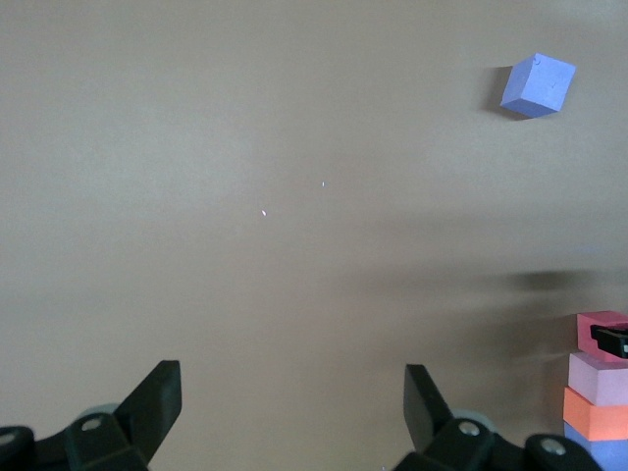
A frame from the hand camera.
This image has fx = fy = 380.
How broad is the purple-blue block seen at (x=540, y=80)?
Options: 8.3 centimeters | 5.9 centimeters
8.3 centimeters
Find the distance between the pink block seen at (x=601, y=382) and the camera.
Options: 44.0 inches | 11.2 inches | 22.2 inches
22.2 inches
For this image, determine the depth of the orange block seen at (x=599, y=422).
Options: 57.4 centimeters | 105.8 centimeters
57.4 centimeters
